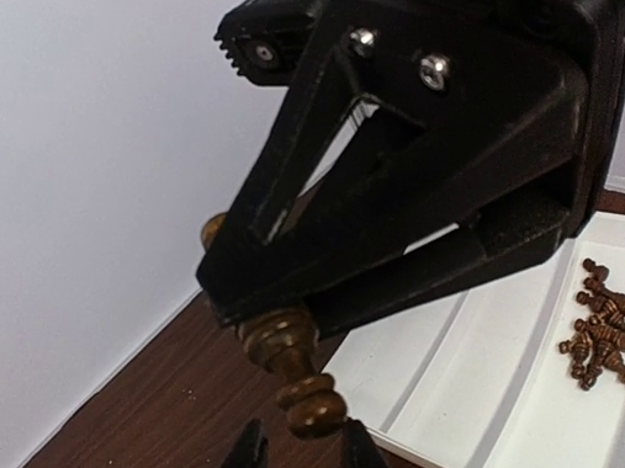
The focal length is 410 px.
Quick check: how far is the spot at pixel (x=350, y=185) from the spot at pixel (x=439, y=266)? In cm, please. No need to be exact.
3

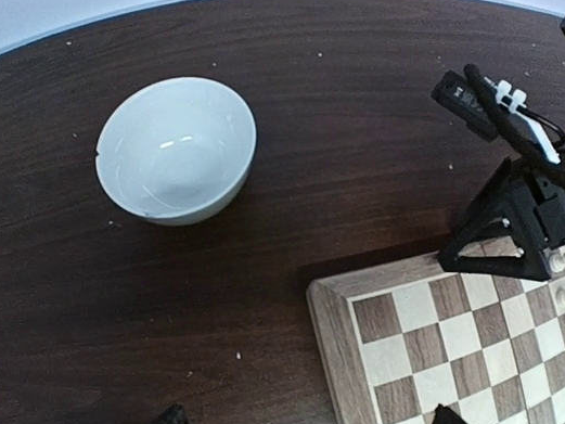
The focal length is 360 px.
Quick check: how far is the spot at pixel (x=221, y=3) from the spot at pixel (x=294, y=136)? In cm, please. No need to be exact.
22

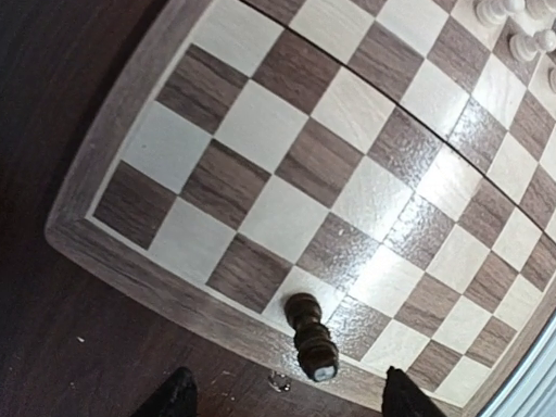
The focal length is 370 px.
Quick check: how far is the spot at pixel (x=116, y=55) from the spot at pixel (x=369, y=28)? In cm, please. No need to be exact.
13

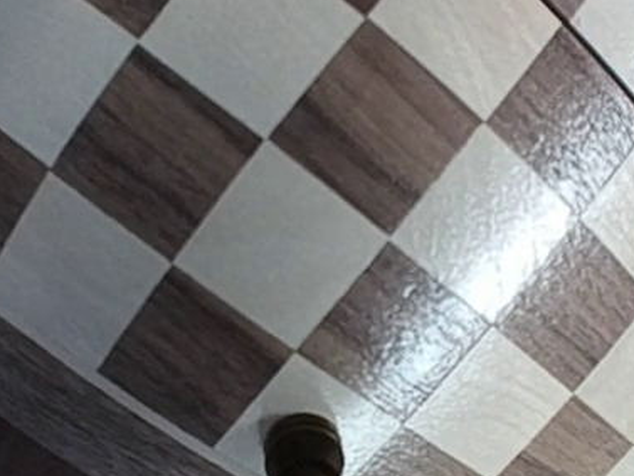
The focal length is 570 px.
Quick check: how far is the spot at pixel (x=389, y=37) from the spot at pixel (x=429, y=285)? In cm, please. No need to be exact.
5

